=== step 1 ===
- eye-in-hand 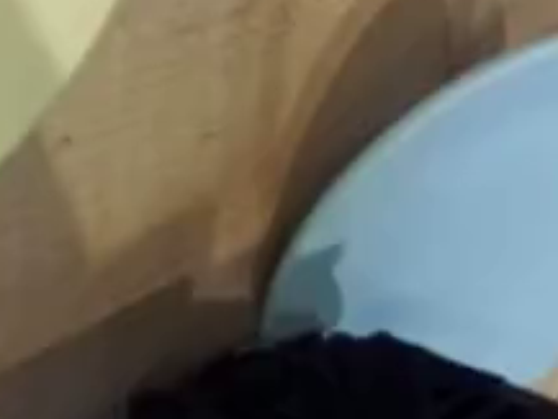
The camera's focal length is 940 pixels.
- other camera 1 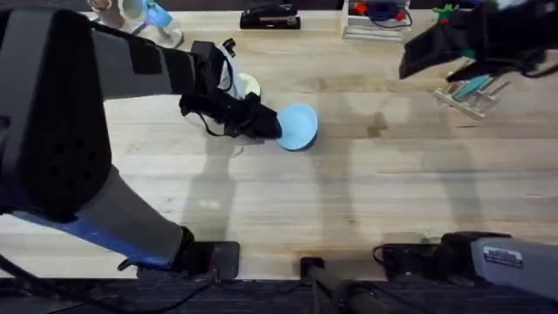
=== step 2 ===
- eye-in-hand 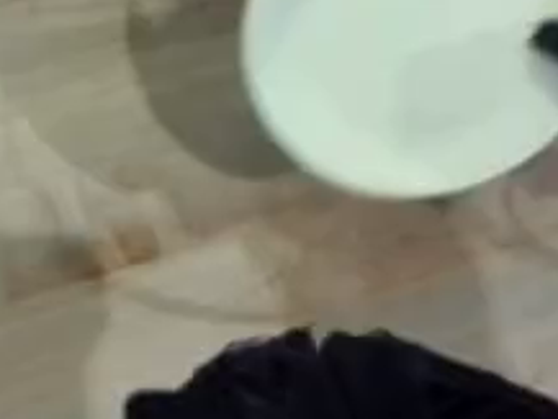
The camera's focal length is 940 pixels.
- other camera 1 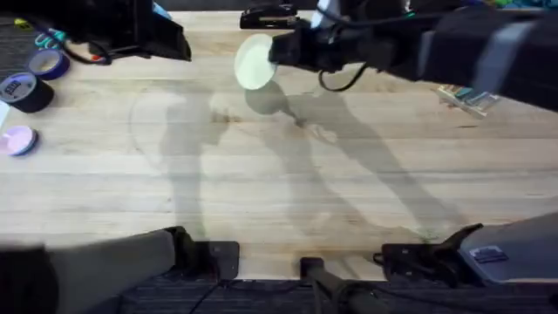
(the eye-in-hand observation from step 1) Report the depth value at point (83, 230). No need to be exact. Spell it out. one hundred thirty-seven millimetres
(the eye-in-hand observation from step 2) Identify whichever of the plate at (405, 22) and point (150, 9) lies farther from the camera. point (150, 9)
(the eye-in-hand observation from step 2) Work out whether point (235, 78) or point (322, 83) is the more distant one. point (235, 78)
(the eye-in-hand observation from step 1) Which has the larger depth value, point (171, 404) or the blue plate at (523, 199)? the blue plate at (523, 199)
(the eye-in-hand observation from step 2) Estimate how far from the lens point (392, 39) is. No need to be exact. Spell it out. three hundred thirty-nine millimetres
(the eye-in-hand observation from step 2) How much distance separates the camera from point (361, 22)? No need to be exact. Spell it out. three hundred thirty-four millimetres
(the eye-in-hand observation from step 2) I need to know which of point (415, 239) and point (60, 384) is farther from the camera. point (415, 239)
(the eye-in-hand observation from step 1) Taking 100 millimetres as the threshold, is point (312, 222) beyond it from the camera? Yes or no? yes
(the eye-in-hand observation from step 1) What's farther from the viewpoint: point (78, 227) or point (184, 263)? point (184, 263)
